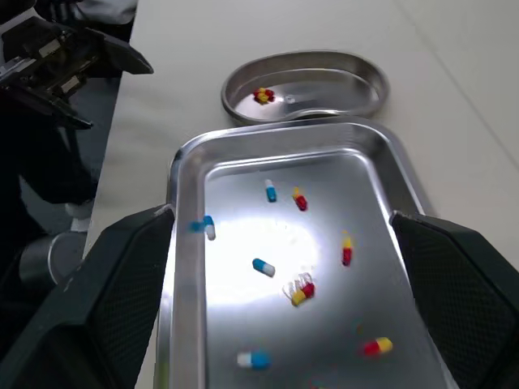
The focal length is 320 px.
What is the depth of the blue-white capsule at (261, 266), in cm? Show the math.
True size ≈ 2.0 cm
Opposite edges: (252, 261), (274, 273)
Size in pixels = √((274 − 252)² + (273 − 261)²) = 25 px
Distance from the camera = focal length × true size ÷ size in pixels = 320 × 2.0 ÷ 25 = 25.6 cm
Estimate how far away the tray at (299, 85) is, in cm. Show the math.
True size ≈ 18.2 cm
Opposite edges: (222, 91), (386, 80)
Size in pixels = √((386 − 222)² + (91 − 80)²) = 164 px
Distance from the camera = focal length × true size ÷ size in pixels = 320 × 18.2 ÷ 164 = 35.5 cm
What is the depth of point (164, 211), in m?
0.094
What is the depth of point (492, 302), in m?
0.060
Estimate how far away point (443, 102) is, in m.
0.359
